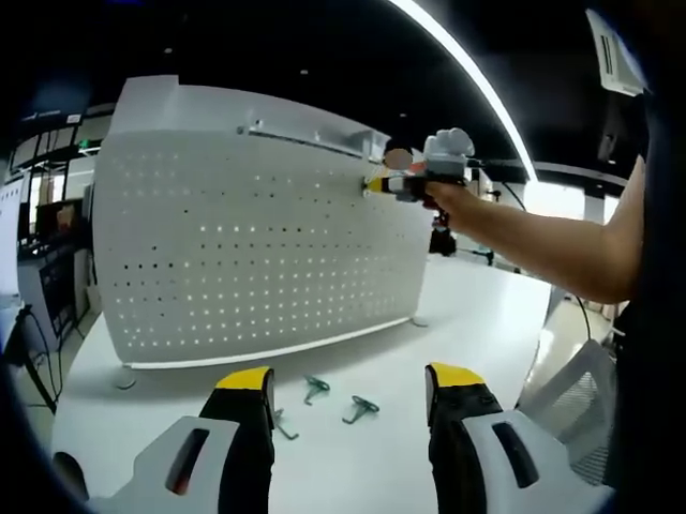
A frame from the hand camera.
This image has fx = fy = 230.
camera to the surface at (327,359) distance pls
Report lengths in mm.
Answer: approximately 403 mm
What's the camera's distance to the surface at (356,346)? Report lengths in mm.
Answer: approximately 459 mm
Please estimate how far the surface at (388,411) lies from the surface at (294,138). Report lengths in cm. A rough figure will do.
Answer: approximately 254 cm
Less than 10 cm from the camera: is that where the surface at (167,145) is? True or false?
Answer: false
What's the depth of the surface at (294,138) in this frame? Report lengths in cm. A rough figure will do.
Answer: approximately 218 cm
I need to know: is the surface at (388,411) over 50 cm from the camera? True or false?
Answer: false
